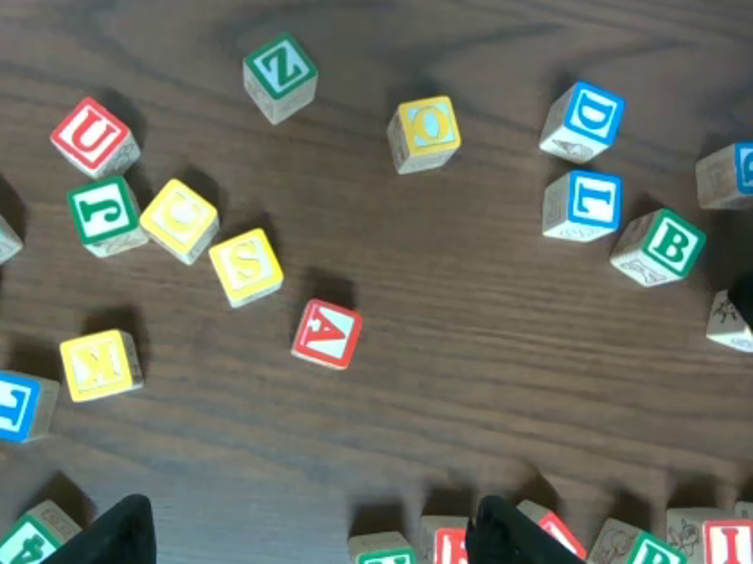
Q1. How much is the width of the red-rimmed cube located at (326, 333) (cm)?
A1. 3.1 cm

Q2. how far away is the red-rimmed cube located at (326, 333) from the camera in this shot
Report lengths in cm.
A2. 29.8 cm

